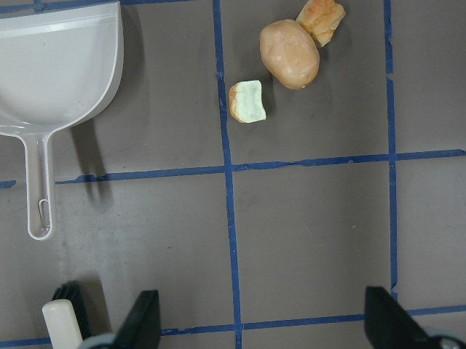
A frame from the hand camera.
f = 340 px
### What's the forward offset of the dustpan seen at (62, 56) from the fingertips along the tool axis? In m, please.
That'd be 0.322 metres.

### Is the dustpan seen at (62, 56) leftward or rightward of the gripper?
Going by the photo, left.

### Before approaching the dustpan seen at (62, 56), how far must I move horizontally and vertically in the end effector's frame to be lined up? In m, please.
Move 0.248 metres to the left and 0.185 metres up.

